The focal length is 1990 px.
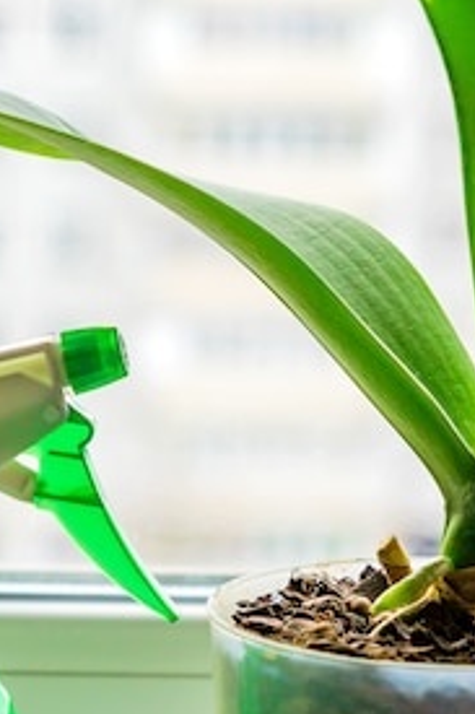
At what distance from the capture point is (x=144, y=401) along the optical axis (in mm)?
764

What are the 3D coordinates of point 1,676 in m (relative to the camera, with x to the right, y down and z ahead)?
(-0.09, 0.12, 0.72)

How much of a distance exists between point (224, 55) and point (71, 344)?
0.83 feet

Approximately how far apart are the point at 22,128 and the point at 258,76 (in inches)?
9.6

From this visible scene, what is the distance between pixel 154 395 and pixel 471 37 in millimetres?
279

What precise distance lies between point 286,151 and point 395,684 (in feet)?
0.99

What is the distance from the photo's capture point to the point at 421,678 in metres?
0.50

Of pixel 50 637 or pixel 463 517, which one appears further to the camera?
pixel 50 637

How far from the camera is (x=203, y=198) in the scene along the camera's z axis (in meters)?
0.52

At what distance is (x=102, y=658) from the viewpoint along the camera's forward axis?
28.3 inches

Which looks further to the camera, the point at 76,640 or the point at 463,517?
the point at 76,640

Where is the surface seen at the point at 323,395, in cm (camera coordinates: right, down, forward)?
(3, 1, 76)

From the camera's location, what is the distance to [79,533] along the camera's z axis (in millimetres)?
569

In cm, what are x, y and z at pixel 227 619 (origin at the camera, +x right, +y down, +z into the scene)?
(0, 7, 55)

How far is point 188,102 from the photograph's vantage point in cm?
75

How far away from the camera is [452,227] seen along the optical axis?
0.76 m

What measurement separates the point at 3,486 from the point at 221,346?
21cm

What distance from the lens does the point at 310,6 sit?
2.47 feet

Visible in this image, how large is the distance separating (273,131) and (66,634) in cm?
20

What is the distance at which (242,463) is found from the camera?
0.77m

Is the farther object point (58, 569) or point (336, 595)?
point (58, 569)
